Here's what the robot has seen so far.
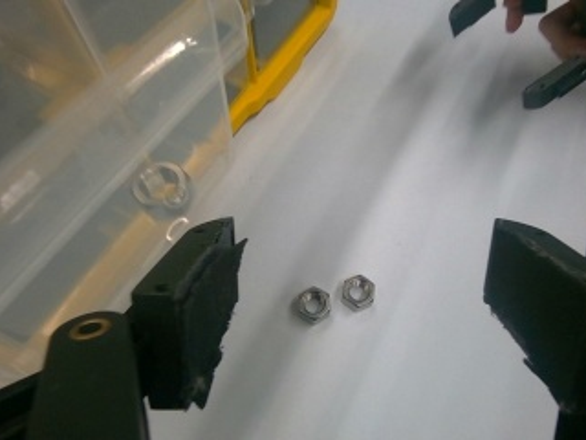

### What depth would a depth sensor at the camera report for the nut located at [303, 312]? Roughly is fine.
That's 26cm.

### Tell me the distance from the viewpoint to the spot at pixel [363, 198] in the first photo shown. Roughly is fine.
The spot at pixel [363, 198] in the first photo shown sits about 31cm away.

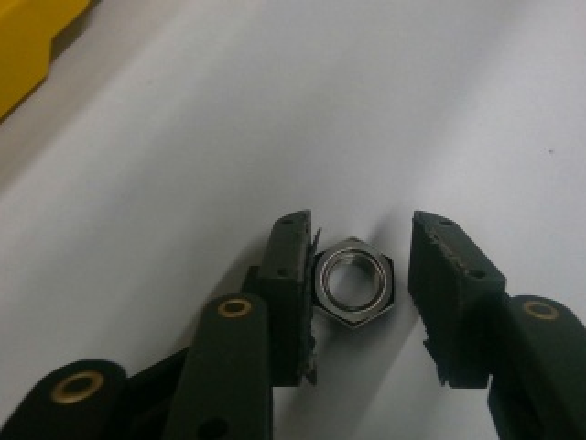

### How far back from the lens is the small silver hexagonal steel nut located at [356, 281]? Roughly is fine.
It's about 10cm away.

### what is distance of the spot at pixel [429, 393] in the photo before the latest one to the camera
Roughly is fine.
24cm from the camera.

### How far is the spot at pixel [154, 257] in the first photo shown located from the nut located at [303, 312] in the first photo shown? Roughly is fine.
Somewhere around 11cm.

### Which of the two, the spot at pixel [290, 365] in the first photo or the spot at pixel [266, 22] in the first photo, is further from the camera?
Looks like the spot at pixel [266, 22] in the first photo.

